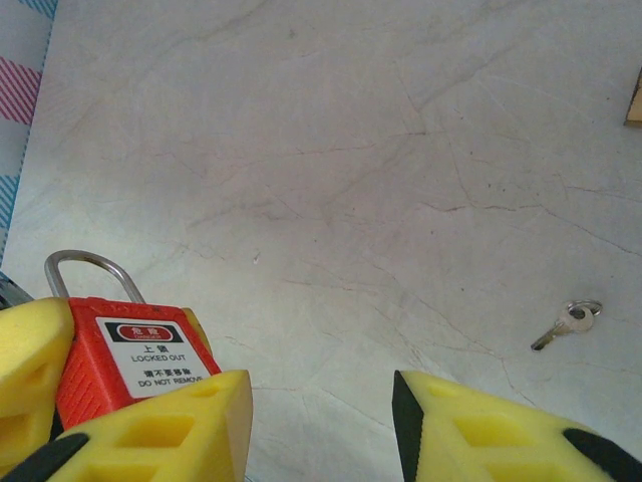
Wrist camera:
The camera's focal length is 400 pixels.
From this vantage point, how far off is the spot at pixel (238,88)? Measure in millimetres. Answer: 353 mm.
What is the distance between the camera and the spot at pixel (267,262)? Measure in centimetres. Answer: 31.5 cm.
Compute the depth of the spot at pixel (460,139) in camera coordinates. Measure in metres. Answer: 0.240 m.
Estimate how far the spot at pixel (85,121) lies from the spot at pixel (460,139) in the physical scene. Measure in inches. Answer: 18.9 in.
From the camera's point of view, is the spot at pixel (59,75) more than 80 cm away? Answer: No.
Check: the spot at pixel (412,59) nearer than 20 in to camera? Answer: Yes.
